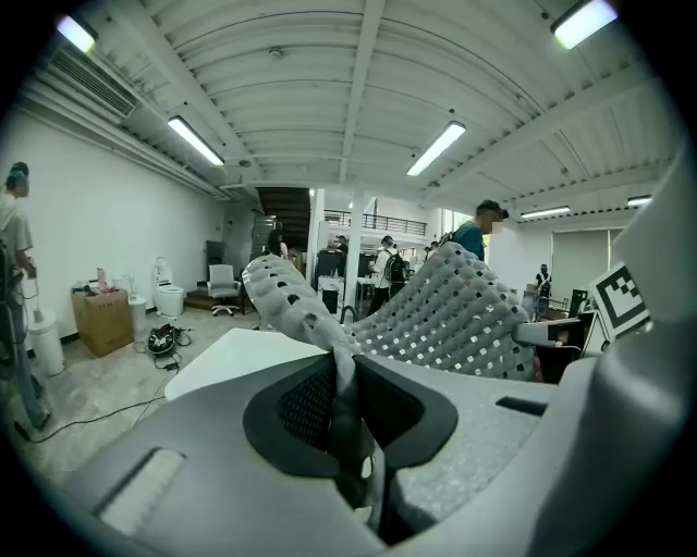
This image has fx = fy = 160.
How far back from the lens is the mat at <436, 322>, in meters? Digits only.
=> 0.27
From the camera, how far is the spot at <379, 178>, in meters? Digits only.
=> 3.09
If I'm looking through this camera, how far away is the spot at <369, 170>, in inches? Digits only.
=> 110
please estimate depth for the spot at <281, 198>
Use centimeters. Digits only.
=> 367
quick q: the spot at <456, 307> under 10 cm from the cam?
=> no
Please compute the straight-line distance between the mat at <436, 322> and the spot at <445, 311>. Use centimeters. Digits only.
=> 3
